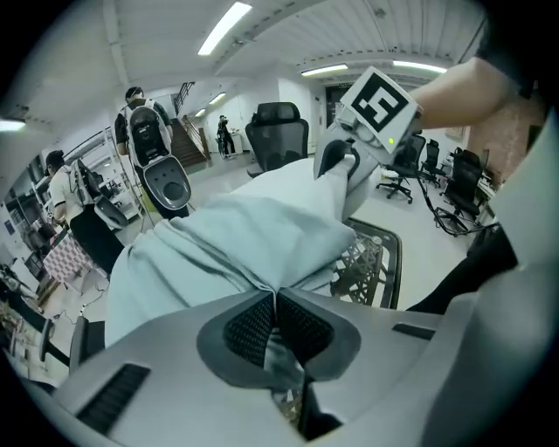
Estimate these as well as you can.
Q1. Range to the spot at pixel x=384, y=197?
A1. The spot at pixel x=384, y=197 sits about 1781 mm away.

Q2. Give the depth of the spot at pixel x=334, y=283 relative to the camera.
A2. Looks like 260 mm.

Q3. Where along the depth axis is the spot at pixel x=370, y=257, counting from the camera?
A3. Somewhere near 295 mm.

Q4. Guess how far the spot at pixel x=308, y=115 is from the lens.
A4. About 3613 mm from the camera.

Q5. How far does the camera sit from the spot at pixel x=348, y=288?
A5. 245 mm, roughly.

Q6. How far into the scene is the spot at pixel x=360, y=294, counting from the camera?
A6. About 230 mm from the camera.

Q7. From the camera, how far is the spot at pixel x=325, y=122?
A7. It's about 4277 mm away.

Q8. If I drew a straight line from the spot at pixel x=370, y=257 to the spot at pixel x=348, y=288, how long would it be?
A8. 114 mm

